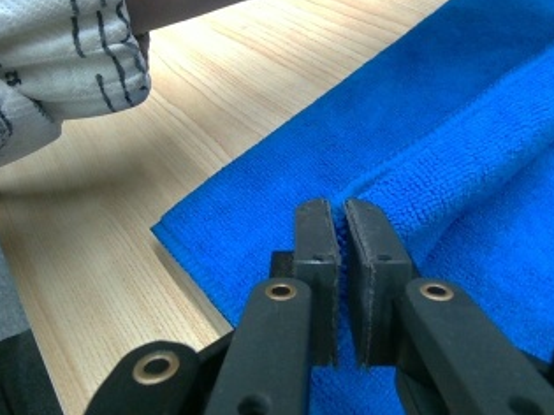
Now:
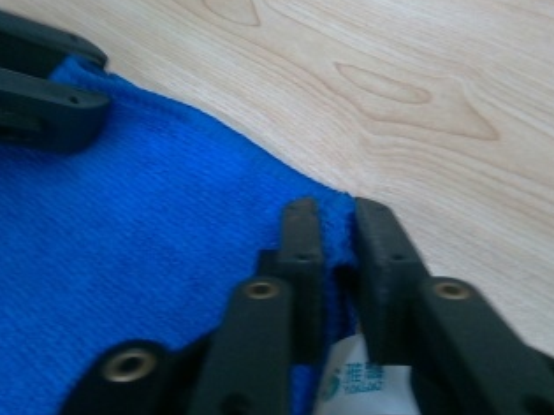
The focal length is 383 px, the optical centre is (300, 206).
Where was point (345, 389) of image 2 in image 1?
out of view
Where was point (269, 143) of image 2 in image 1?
out of view
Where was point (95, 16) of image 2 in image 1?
out of view
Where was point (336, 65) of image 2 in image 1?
out of view
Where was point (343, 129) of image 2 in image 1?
out of view
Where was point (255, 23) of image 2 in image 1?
out of view
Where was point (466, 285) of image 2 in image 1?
on the gripper
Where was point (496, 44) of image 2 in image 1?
out of view
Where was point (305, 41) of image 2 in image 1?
out of view
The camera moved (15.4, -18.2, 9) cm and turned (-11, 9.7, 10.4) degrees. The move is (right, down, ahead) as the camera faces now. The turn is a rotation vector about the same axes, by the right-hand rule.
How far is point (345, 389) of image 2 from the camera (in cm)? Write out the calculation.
In image 1: out of view, so can't triangulate
Depth by eye ~ 8.4 cm
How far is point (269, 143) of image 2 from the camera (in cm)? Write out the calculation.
In image 1: out of view, so can't triangulate
Depth by eye ~ 13.1 cm
